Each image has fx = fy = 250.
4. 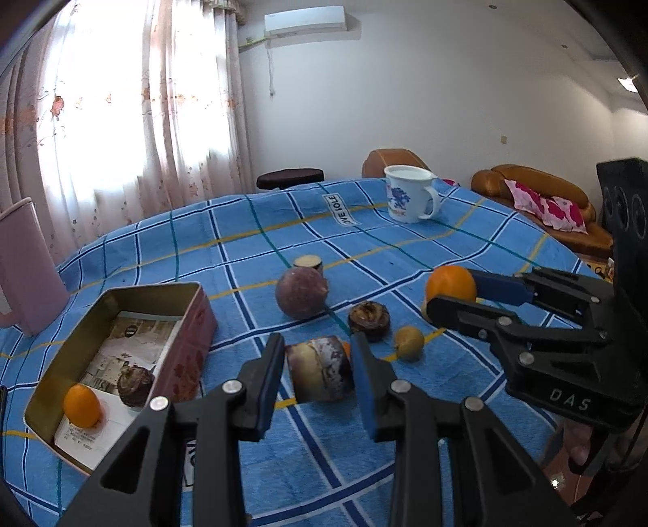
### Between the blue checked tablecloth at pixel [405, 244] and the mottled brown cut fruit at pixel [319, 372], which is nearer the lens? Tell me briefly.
Should be the mottled brown cut fruit.

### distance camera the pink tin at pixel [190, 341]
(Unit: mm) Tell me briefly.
Somewhere near 176 millimeters.

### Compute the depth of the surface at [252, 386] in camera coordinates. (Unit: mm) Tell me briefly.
Somewhere near 79 millimeters.

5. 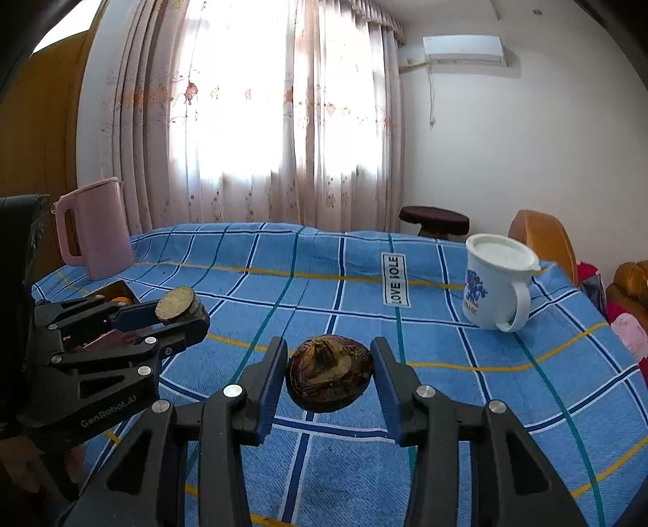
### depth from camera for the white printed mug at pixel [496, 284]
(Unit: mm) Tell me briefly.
That's 226 millimeters.

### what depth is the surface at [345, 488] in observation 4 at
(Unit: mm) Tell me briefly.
It's about 102 millimeters away.

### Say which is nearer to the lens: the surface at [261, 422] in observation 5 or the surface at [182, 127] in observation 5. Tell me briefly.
The surface at [261, 422] in observation 5 is closer.

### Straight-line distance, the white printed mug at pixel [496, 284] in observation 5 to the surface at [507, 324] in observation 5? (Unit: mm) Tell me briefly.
Roughly 58 millimeters.

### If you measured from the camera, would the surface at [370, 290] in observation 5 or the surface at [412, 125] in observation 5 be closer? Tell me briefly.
the surface at [370, 290] in observation 5

